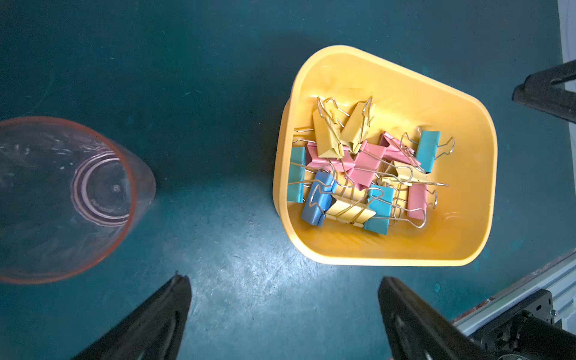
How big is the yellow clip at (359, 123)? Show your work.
Physical size ≈ 5.2 cm
Edge pixels: (348, 145), (371, 101)
Size in pixels = √((371 − 348)² + (145 − 101)²) = 50 px
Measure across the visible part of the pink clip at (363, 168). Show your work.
Physical size ≈ 4.9 cm
Edge pixels: (355, 186), (376, 145)
Size in pixels = √((376 − 355)² + (186 − 145)²) = 46 px
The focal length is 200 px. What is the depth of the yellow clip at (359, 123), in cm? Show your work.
Depth = focal length × physical size ÷ size in pixels = 200 × 5.2 ÷ 50 = 20.8 cm
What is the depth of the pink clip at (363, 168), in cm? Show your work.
Depth = focal length × physical size ÷ size in pixels = 200 × 4.9 ÷ 46 = 21.3 cm
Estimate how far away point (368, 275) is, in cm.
24.6
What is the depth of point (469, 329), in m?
0.300
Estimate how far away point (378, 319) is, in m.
0.252
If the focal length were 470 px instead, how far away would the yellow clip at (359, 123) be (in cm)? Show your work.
Depth = focal length × physical size ÷ size in pixels = 470 × 5.2 ÷ 50 = 48.9 cm
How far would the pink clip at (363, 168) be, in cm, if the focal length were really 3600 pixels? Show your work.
Depth = focal length × physical size ÷ size in pixels = 3600 × 4.9 ÷ 46 = 383.5 cm
